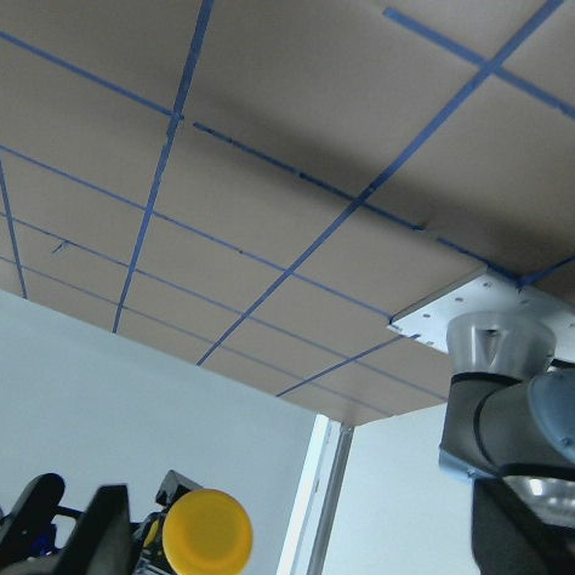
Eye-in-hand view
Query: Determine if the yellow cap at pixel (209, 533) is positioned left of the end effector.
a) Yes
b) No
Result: a) Yes
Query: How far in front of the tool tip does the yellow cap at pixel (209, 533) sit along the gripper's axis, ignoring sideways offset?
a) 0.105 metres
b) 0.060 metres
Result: a) 0.105 metres
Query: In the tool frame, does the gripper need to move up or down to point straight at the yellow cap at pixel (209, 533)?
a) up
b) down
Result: b) down
